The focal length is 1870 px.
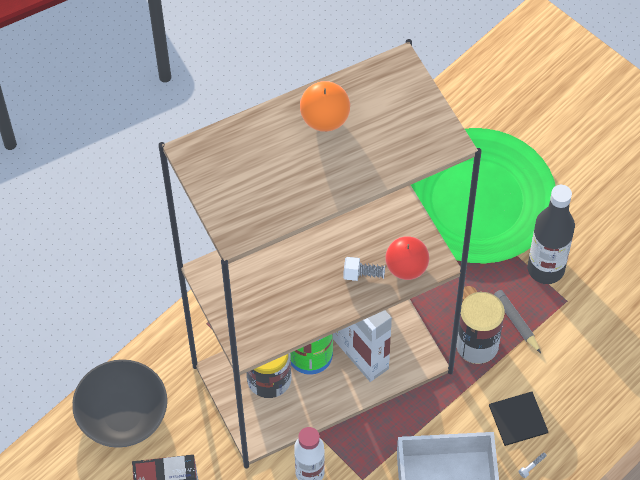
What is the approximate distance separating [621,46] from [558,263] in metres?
1.48

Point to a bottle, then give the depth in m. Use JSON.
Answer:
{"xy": [309, 455], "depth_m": 2.705}

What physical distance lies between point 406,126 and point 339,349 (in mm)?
638

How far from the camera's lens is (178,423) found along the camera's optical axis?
284.6 cm

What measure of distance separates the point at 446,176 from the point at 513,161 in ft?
0.37

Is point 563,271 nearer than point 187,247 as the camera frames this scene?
Yes

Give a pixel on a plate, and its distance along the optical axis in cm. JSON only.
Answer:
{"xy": [498, 199], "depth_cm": 302.9}

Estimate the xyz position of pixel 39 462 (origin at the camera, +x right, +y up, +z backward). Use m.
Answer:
(-0.422, -0.335, -2.816)

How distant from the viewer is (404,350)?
288.9cm

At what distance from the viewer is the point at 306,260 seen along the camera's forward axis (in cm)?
260.8

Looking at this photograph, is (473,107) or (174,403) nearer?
(174,403)

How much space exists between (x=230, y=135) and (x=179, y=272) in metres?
0.34

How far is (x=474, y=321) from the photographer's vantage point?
2789mm

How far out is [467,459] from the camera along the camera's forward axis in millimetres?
2810

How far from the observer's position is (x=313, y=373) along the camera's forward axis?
2.87m

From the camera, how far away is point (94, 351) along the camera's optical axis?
12.786 ft

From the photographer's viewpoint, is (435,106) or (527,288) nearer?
(435,106)

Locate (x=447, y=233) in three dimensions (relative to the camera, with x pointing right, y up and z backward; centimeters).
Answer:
(20.4, 1.0, -299.5)

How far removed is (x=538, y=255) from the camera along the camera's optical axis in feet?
9.49
